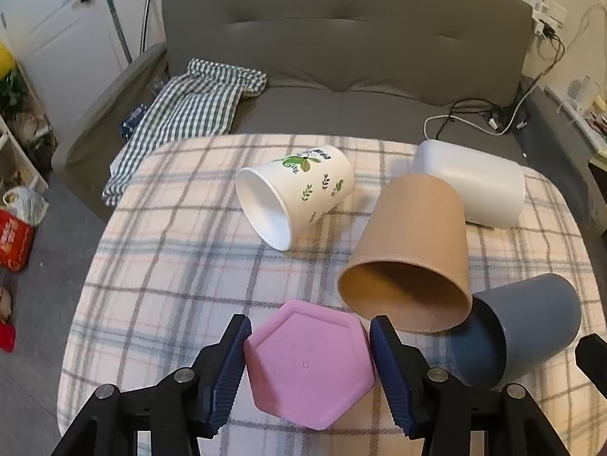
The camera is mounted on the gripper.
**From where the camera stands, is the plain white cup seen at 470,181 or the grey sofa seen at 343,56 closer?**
the plain white cup

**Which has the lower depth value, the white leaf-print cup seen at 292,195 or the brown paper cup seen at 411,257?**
The brown paper cup is closer to the camera.

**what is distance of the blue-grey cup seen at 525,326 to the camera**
The camera is 12.9 centimeters from the blue-grey cup seen at 525,326.

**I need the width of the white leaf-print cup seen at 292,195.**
About 5.7 centimeters across.

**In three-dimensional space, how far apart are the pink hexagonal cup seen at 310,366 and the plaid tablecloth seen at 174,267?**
My estimate is 18.1 centimeters.

